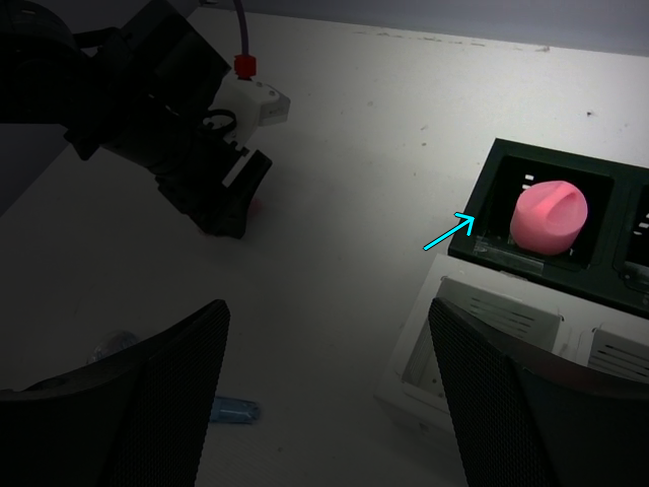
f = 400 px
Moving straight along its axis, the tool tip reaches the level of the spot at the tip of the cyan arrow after 11.6 cm.
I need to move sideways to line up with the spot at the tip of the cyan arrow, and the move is 10.0 cm right.
